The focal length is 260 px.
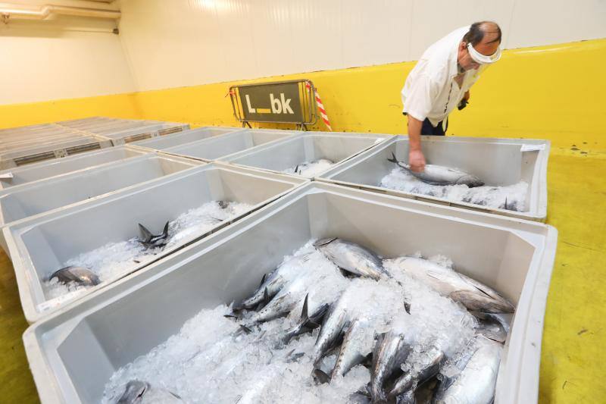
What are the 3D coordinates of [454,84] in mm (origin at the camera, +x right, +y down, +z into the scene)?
(1084, -838, 1852)

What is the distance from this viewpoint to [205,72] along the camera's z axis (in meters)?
5.77

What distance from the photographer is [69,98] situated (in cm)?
753

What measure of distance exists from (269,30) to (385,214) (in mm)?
4176

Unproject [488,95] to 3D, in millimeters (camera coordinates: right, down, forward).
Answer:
(1924, -1097, 2684)

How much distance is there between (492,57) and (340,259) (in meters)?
1.55

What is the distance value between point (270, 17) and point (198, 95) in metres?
2.99

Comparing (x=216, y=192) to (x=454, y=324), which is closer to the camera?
(x=454, y=324)

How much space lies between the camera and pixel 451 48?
5.58 ft

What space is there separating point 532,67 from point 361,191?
2.42 meters

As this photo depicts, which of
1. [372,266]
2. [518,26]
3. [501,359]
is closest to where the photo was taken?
[501,359]

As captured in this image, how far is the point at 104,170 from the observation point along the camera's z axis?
2.10 m

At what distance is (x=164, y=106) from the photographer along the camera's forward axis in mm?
7660

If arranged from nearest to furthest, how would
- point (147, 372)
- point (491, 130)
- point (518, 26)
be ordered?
1. point (147, 372)
2. point (518, 26)
3. point (491, 130)

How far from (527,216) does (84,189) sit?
276 centimetres

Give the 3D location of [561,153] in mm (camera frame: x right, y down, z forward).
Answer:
(2466, -462, 2473)

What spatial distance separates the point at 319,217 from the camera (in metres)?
1.46

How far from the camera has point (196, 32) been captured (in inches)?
215

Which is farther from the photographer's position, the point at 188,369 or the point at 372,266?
the point at 372,266

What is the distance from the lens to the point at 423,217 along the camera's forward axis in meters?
1.12

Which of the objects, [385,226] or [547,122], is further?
[547,122]

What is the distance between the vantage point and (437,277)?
3.46 ft

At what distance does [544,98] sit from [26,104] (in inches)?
422
